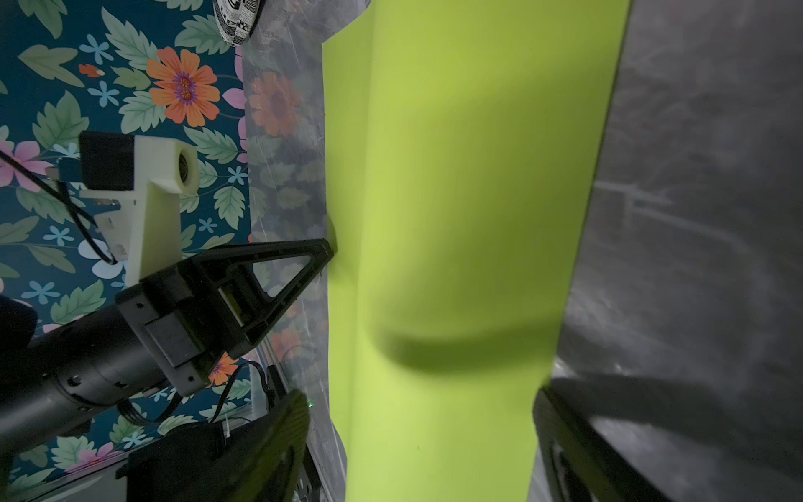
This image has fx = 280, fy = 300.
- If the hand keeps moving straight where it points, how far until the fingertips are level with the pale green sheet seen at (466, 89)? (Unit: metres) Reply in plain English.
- The axial distance from the jaws to the pale green sheet seen at (466, 89) is 0.039 metres.
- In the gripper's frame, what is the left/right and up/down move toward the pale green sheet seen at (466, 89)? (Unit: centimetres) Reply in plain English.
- To line the gripper up with the pale green sheet seen at (466, 89) in its own frame, it should move 1.6 centimetres to the right and 8.9 centimetres up.
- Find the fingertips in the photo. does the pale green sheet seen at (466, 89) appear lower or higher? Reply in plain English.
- In the photo, the pale green sheet seen at (466, 89) appears higher than the fingertips.
